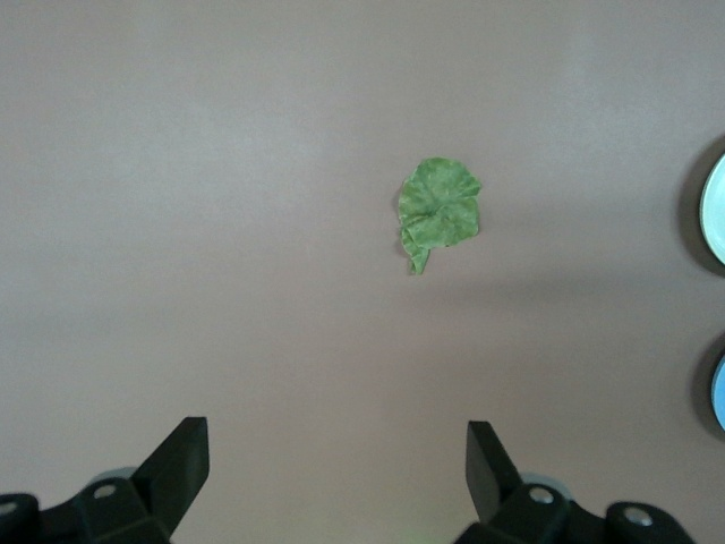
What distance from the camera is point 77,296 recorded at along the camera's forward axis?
0.600m

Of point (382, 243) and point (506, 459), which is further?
point (382, 243)

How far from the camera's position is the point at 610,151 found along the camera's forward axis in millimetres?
546

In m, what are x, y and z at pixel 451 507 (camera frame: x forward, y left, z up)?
(0.629, -0.123, -0.332)

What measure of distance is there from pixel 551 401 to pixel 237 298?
1.476 feet

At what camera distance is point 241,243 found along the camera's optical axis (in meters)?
0.578

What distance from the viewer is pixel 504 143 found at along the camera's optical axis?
0.552 meters

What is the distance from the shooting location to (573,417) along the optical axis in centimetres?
60.1

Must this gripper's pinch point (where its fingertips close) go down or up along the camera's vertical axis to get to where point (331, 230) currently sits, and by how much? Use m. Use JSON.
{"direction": "up", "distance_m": 0.122}

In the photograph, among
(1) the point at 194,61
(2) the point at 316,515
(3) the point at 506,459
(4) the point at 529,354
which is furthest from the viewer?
(2) the point at 316,515

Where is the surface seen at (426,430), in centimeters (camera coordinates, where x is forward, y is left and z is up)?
(61.1, -8.4, -21.4)

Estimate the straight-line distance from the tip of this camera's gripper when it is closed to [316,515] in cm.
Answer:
56.2

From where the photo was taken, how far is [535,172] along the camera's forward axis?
556 mm

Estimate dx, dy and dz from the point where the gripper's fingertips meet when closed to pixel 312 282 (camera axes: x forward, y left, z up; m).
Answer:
(0.419, 0.061, 0.054)

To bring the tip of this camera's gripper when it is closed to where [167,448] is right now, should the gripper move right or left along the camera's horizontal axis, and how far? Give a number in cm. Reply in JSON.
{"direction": "left", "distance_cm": 4.8}

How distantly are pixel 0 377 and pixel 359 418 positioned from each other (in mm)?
520

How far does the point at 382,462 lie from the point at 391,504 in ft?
0.224

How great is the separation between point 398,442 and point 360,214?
1.054 ft

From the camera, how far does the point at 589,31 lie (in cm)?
52.1

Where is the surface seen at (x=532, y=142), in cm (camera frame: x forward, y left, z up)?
(55.0, -21.0, 16.9)

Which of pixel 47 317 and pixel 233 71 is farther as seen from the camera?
pixel 47 317

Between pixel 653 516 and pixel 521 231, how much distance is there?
50.1cm

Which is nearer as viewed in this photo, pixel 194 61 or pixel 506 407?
pixel 194 61

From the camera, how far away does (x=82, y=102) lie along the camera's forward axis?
1.809 feet

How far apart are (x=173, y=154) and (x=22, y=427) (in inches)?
18.32

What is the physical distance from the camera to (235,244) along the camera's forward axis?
0.579 m

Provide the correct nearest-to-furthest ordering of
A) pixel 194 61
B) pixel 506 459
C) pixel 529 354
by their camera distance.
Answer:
1. pixel 506 459
2. pixel 194 61
3. pixel 529 354
